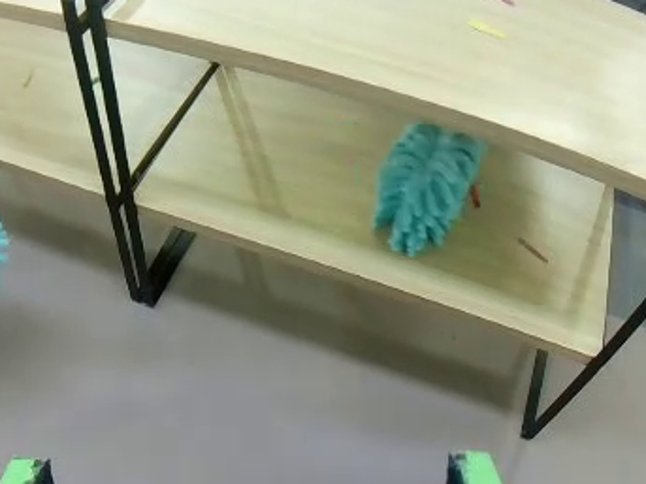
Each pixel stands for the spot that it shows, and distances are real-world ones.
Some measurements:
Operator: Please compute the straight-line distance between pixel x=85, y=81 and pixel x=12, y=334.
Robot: 31.8 cm
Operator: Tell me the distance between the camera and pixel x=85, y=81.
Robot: 43.1 cm
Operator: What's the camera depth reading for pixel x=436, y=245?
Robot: 53.7 cm
